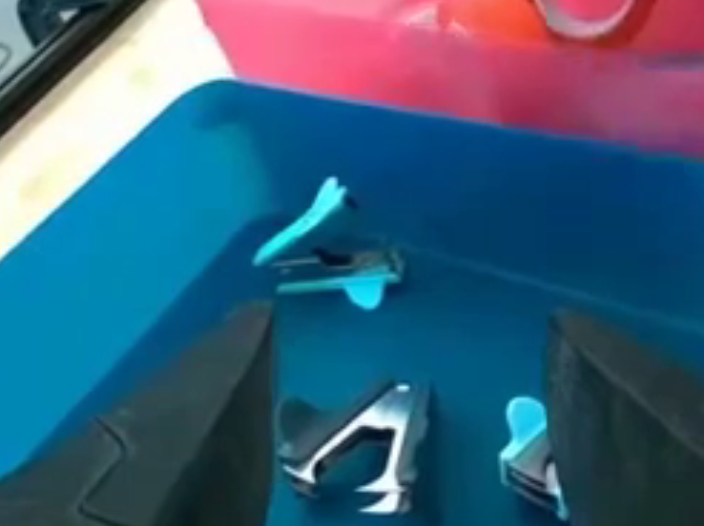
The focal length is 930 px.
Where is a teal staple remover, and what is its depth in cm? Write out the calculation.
Pixel: (321, 264)
Edges: (293, 222), (380, 305)
Size in the image = sqrt((380 - 293)**2 + (305 - 222)**2) = 120 px
Actual size ~ 4.6 cm
Distance from the camera = focal length * actual size / size in the image = 930 * 4.6 / 120 = 35.6 cm
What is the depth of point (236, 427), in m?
0.082
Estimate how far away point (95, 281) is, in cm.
36.7
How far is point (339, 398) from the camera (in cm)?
32.7
